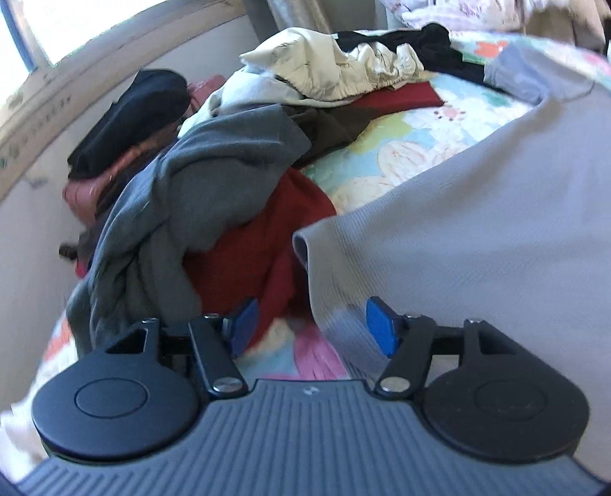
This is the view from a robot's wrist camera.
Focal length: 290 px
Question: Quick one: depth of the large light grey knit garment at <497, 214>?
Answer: approximately 0.194 m

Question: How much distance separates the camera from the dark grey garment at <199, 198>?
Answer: approximately 0.189 m

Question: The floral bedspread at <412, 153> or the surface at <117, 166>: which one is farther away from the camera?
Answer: the surface at <117, 166>

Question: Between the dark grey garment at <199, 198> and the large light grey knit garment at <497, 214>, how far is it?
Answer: approximately 0.228 m

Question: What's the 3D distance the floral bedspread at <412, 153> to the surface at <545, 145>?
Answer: approximately 0.162 m

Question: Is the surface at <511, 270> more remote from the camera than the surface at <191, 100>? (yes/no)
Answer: no

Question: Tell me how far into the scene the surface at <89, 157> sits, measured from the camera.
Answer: approximately 0.376 m

